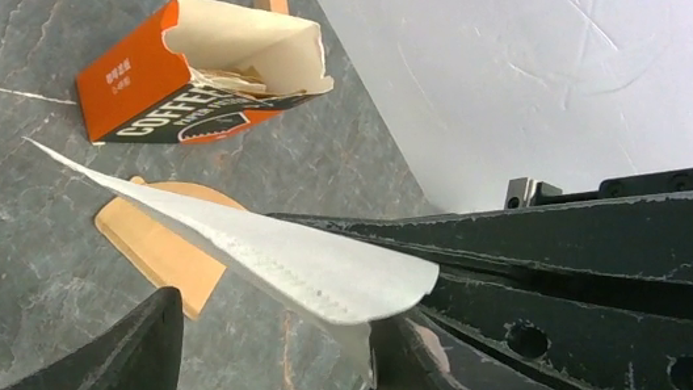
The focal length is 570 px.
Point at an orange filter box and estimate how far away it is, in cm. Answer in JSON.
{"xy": [154, 88], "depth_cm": 35.4}
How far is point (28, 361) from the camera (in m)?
0.37
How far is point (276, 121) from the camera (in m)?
0.57
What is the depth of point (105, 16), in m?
0.45
